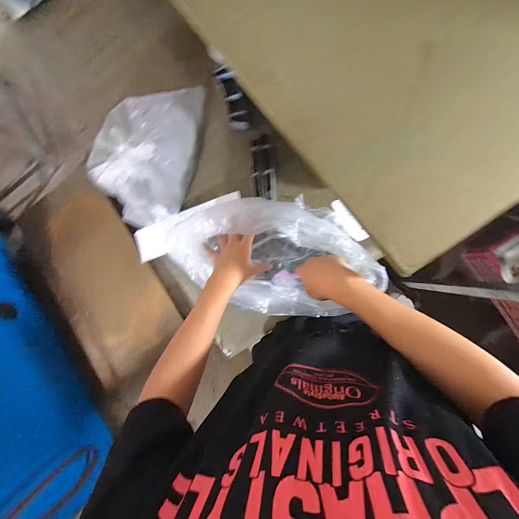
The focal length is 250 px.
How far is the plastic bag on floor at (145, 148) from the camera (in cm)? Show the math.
Edge pixels: (145, 94), (145, 227)
Physical size ≈ 34.2 cm
Apparent size = 227 - 94 = 133 px
Distance = focal length × physical size / apparent size = 250 × 34.2 / 133 = 64.3 cm
